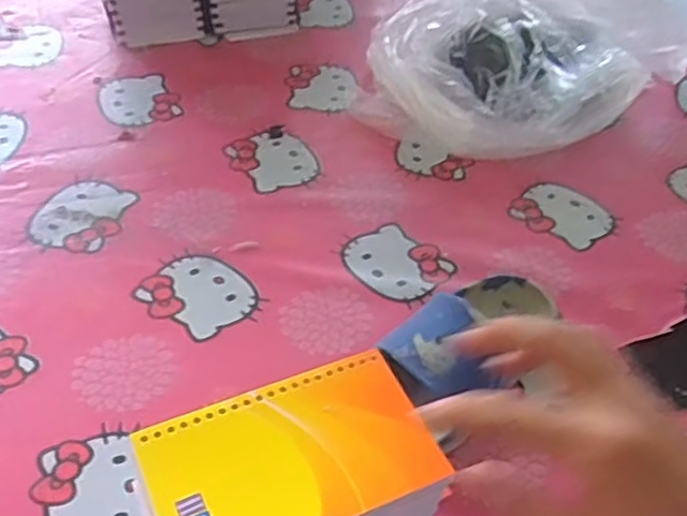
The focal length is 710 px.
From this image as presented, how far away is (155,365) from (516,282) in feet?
0.893

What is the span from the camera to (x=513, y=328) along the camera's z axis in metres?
0.301

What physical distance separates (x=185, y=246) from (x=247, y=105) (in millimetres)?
194

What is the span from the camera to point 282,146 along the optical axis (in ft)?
2.178

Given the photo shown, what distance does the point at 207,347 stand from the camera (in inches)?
19.84

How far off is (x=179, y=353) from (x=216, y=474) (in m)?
0.194

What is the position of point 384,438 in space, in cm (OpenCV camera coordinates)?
(2.0, 8.6, 33.2)

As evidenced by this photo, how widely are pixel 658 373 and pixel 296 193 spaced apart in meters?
0.322

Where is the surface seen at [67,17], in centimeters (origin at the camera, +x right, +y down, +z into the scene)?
(-29.7, -25.5, 78.8)

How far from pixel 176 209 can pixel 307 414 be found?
1.009ft

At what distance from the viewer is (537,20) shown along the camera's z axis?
67.3 centimetres

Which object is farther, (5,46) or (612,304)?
(5,46)

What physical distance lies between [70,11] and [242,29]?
0.629 ft

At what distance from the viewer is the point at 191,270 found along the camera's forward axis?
21.72 inches

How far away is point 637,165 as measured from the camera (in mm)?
685

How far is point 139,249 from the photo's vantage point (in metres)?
0.563

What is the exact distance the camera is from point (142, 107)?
689mm

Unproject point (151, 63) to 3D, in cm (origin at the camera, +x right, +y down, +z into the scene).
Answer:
(-19.5, -19.5, 74.3)

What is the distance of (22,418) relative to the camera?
0.454 m

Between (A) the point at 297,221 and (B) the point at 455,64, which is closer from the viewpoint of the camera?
(A) the point at 297,221

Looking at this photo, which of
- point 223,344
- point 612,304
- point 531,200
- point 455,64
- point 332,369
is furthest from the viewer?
point 455,64

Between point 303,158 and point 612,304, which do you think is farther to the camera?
point 303,158

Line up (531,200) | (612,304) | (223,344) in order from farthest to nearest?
(531,200)
(612,304)
(223,344)
